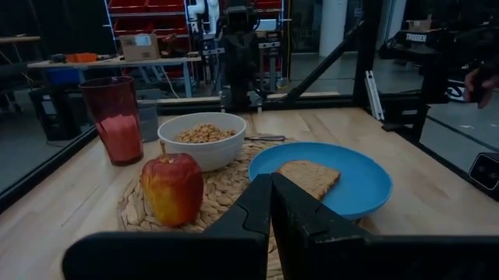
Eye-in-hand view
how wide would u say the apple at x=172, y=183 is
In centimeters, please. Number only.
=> 7.6
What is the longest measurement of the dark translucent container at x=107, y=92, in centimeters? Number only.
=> 16.8
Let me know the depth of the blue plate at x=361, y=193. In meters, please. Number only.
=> 0.358
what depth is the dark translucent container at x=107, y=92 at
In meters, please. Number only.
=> 0.435
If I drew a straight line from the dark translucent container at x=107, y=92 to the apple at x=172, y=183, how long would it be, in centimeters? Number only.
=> 25.8
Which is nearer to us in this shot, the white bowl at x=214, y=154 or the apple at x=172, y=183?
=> apple
